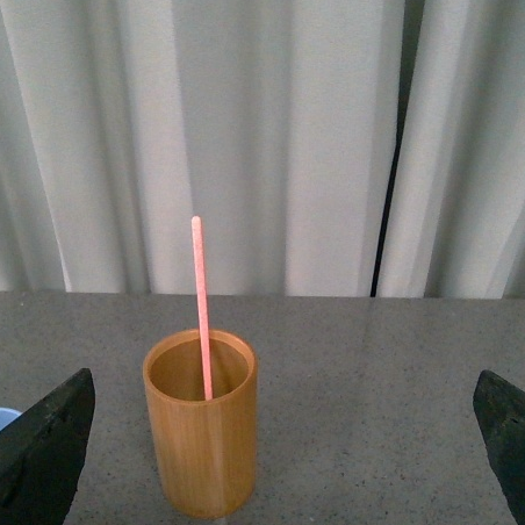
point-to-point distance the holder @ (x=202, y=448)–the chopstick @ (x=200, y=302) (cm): 10.5
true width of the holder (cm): 7.7
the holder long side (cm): 12.9
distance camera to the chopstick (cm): 35.2
